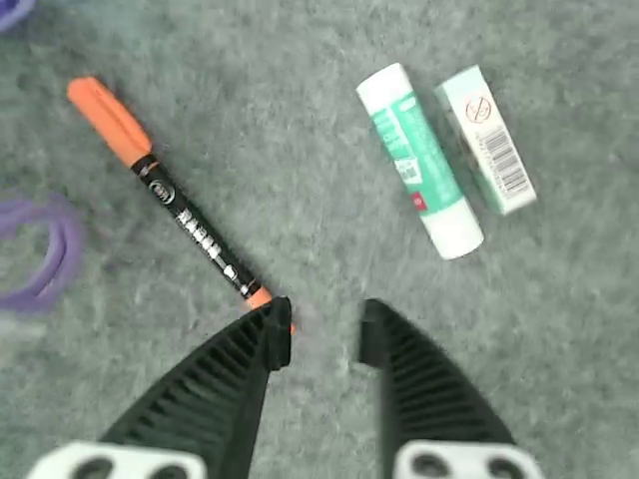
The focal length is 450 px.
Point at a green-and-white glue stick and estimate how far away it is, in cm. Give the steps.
Position in the image: (419, 161)
Edges: (376, 73), (467, 254)
Size in the image = sqrt((467 - 376)^2 + (254 - 73)^2) = 203 px
True size ≈ 8.3 cm
Depth = focal length * true size / size in the image = 450 * 8.3 / 203 = 18.4 cm
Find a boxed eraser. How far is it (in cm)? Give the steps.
Position in the image: (484, 139)
Edges: (455, 75), (520, 208)
Size in the image = sqrt((520 - 455)^2 + (208 - 75)^2) = 148 px
True size ≈ 6.0 cm
Depth = focal length * true size / size in the image = 450 * 6.0 / 148 = 18.2 cm
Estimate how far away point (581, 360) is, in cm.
21.6
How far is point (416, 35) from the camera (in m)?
0.190
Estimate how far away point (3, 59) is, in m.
0.191
